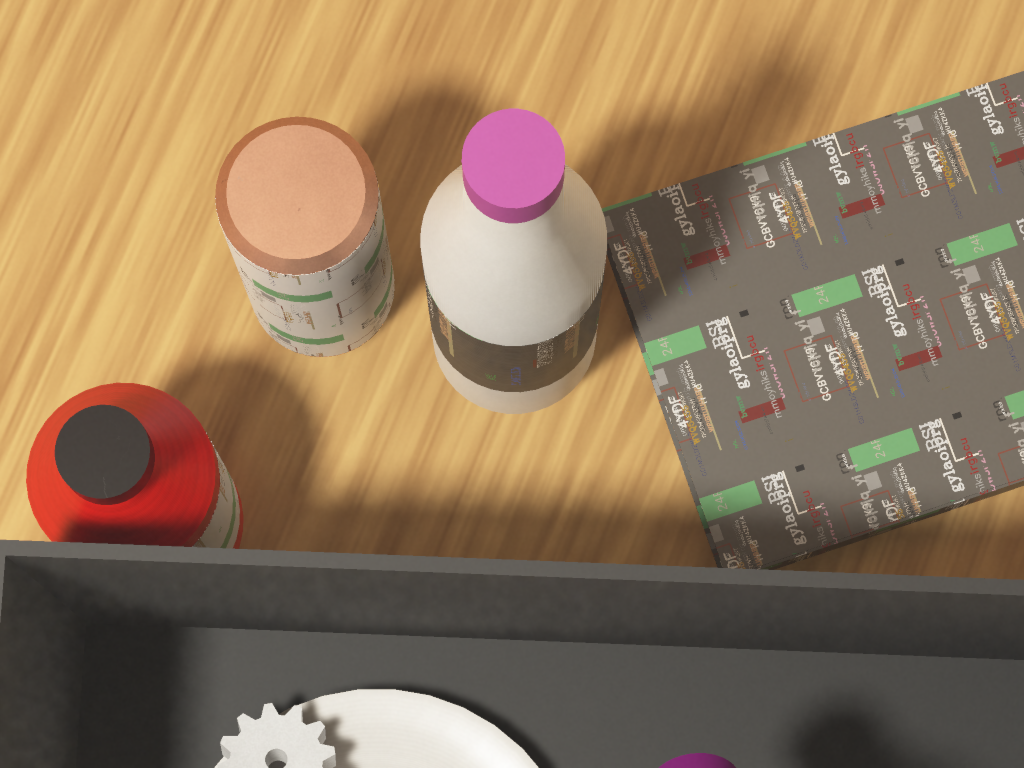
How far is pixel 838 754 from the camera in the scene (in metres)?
1.03

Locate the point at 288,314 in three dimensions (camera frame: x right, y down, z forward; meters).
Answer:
(-0.077, -0.024, 0.995)

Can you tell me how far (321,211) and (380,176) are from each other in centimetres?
14.3

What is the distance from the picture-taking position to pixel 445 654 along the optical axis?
103.7cm

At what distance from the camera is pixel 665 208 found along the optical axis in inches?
41.54

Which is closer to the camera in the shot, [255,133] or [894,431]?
[255,133]

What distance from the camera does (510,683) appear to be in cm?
103.5

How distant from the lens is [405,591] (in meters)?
0.92

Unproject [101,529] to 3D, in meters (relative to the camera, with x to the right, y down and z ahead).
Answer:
(-0.132, 0.047, 0.933)

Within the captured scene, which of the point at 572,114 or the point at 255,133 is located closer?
the point at 255,133

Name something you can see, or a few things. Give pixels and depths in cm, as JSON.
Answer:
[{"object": "can", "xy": [307, 234], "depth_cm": 93.3}]

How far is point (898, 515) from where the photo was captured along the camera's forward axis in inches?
40.63

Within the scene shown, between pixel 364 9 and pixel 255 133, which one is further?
pixel 364 9

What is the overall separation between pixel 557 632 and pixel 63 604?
6.72 inches

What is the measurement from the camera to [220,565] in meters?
0.88

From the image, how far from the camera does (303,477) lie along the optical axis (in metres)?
1.05

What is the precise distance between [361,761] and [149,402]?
0.16 m

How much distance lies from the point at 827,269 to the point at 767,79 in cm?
8.2
